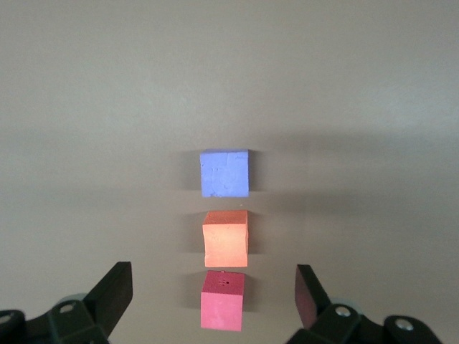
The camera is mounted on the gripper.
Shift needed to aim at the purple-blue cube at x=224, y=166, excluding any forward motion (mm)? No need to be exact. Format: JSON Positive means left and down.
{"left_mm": 0, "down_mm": -56}
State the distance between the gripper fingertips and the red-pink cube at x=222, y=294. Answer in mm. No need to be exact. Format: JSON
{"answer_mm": 256}
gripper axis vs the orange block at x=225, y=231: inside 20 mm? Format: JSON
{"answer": false}
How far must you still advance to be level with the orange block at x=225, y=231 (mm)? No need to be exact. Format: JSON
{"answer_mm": 212}
